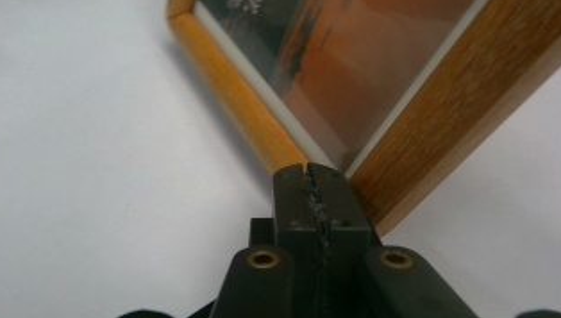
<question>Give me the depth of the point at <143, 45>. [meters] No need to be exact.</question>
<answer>0.17 meters</answer>
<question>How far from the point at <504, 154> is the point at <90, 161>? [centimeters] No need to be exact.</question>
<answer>15 centimeters</answer>
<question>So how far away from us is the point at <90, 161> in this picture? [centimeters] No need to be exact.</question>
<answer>14 centimeters</answer>
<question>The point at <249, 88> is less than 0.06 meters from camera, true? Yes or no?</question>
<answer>no</answer>
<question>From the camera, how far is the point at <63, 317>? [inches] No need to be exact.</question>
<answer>4 inches</answer>
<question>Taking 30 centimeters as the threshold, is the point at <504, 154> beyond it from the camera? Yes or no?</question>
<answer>no</answer>
